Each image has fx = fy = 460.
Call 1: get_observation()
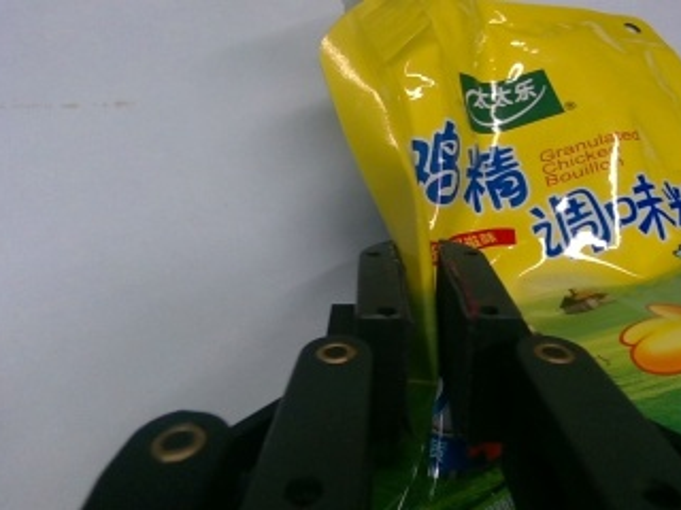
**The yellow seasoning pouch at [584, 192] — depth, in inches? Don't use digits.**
Four inches.

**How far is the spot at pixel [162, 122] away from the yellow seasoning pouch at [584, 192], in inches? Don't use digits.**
Five inches.

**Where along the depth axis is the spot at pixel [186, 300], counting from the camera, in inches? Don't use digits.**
Four inches.

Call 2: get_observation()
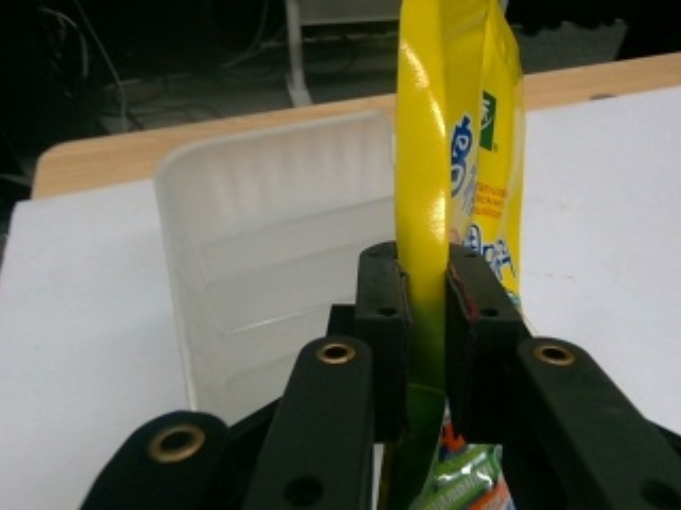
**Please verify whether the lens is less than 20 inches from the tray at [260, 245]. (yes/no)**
Yes.

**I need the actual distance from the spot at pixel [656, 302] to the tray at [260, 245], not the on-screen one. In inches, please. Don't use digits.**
Ten inches.

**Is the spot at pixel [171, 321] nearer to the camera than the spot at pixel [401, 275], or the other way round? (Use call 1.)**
The spot at pixel [401, 275].

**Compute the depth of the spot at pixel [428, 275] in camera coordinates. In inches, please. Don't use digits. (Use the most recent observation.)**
Four inches.

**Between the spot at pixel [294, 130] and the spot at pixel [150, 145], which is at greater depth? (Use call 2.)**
The spot at pixel [150, 145].

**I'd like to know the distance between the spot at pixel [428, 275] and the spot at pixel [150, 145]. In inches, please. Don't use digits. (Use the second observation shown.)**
Fifteen inches.

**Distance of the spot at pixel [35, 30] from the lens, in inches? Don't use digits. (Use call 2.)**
Forty-eight inches.

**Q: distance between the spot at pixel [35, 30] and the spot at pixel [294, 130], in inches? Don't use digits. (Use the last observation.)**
Fifty-two inches.

